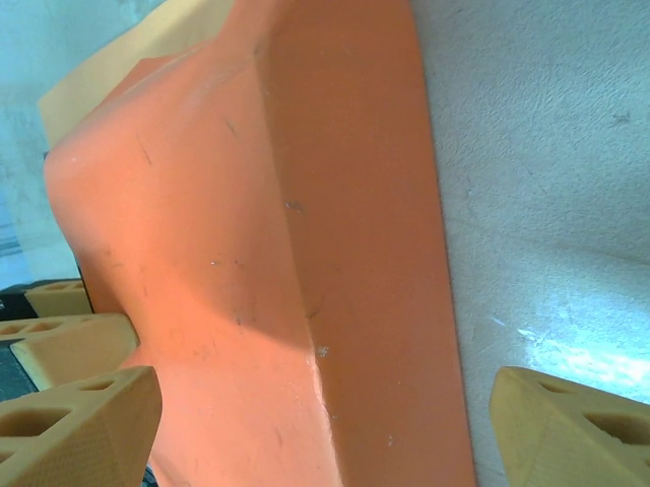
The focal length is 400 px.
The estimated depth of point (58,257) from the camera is 468 millimetres.
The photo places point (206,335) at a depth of 119 millimetres.
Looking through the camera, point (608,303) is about 110 millimetres away.
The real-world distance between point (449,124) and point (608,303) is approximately 69 millimetres.
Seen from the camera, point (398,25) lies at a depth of 110 millimetres.
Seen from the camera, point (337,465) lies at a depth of 99 millimetres.
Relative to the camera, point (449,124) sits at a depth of 125 millimetres.
